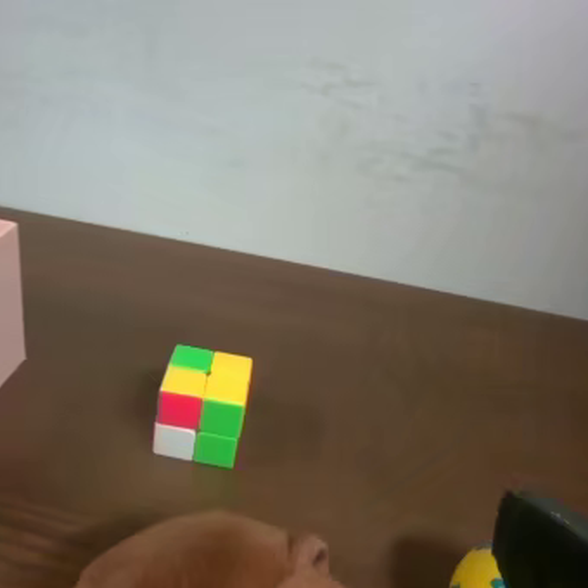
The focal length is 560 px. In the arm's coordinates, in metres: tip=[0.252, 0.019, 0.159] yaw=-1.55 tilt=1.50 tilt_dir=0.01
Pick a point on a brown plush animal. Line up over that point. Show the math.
Brown plush animal: at (213, 568)
Spot straight below the gripper: below the image
Error right in the image ≈ 0.006 m
Error up in the image ≈ 0.073 m
Image right, in the arm's axes = (cos(yaw), sin(yaw)) = (cos(-1.55), sin(-1.55)) = (0.021, -1.000)
Image up, in the arm's axes = (-sin(yaw), cos(yaw)) = (1.000, 0.021)
Move = error right × image right + error up × image up = 0.006 × (0.021, -1.000) + 0.073 × (1.000, 0.021) = (0.073, -0.004) m
Target = tip + move = (0.252, 0.019) + (0.073, -0.004) = (0.325, 0.015) m
Distance to move = √(0.073² + (-0.004)²) = 0.073 m
Already lined up (within 0.02 m)? 0.073 ≥ 0.02, so no
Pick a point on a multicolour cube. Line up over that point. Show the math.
Multicolour cube: at (204, 386)
Spot straight below the gripper: below the image
Error right in the image ≈ -0.005 m
Error up in the image ≈ 0.199 m
Image right, in the arm's axes = (cos(yaw), sin(yaw)) = (cos(-1.55), sin(-1.55)) = (0.021, -1.000)
Image up, in the arm's axes = (-sin(yaw), cos(yaw)) = (1.000, 0.021)
Move = error right × image right + error up × image up = -0.005 × (0.021, -1.000) + 0.199 × (1.000, 0.021) = (0.199, 0.009) m
Target = tip + move = (0.252, 0.019) + (0.199, 0.009) = (0.451, 0.028) m
Distance to move = √(0.199² + 0.009²) = 0.199 m
Already lined up (within 0.02 m)? 0.199 ≥ 0.02, so no
